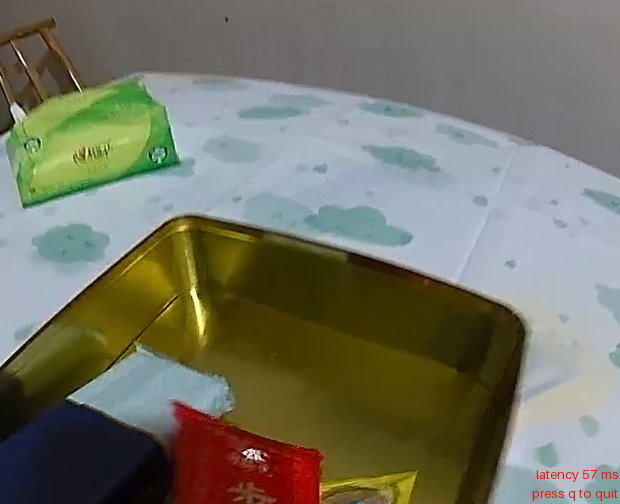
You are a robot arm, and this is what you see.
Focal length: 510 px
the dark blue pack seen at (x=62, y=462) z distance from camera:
6 in
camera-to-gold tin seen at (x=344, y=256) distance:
9 in
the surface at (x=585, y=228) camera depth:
14 in
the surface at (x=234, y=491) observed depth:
5 in
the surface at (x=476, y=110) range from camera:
43 in
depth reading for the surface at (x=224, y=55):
53 in
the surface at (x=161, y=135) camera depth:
15 in
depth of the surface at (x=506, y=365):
8 in
